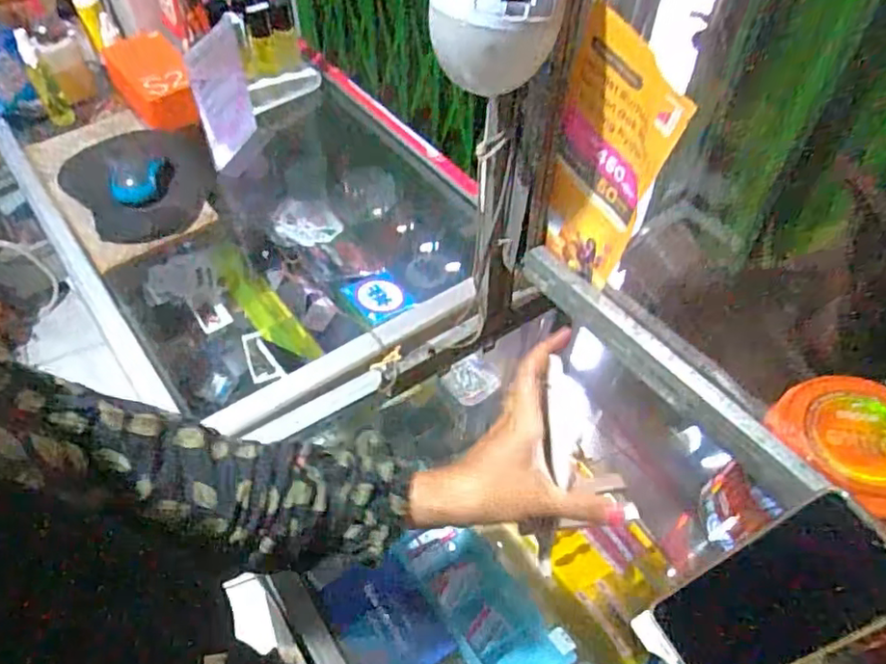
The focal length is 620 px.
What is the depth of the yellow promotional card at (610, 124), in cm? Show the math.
Opposite edges: (648, 45), (548, 248)
Physical size ~ 15.7 cm
Apparent size = sqrt((648 - 548)**2 + (248 - 45)**2) = 226 px
Distance from the camera = focal length * physical size / apparent size = 620 * 15.7 / 226 = 43.1 cm
